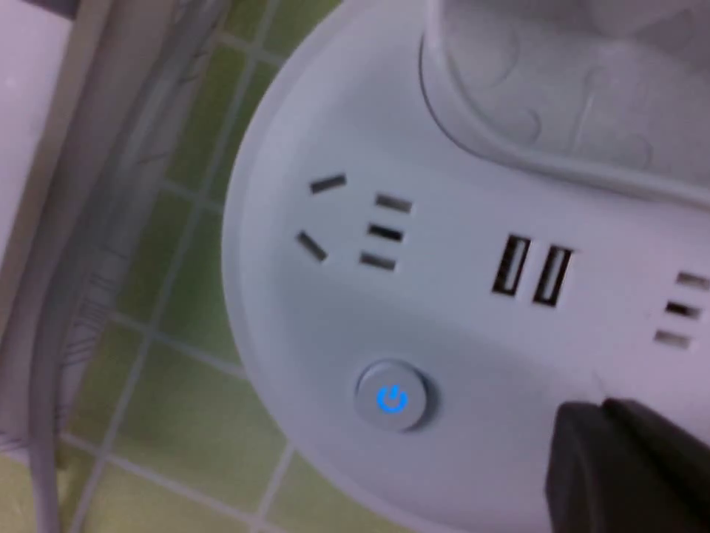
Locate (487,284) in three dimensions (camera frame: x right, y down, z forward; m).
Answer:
(0.027, 0.004, 0.139)

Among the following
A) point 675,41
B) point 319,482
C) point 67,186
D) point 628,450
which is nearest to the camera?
point 628,450

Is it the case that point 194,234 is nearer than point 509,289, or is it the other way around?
point 509,289

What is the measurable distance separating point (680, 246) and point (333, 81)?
77mm

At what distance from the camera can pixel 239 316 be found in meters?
0.15

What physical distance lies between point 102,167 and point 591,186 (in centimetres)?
11.4

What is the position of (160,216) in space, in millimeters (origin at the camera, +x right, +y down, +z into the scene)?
(-50, -13, 175)

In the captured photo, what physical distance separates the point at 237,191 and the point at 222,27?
0.157 feet

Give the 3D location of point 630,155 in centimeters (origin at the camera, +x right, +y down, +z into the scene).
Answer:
(5.4, -2.2, 13.3)

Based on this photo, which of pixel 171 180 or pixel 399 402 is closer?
pixel 399 402

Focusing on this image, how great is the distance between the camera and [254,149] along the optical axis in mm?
141

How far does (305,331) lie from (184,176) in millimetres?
57

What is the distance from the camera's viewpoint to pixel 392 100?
134mm

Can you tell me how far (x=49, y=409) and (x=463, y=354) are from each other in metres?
0.11

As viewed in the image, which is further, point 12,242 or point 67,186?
point 67,186

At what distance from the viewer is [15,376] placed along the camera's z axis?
0.568 feet

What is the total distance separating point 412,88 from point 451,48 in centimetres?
1.1

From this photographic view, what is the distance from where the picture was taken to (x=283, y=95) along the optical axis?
13.9cm

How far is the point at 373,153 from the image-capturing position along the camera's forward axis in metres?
0.14

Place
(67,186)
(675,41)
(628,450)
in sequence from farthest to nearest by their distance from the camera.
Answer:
(67,186)
(675,41)
(628,450)

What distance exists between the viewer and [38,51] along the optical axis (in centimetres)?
13.2

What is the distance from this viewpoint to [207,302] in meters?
0.18

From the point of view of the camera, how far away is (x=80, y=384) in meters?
0.18
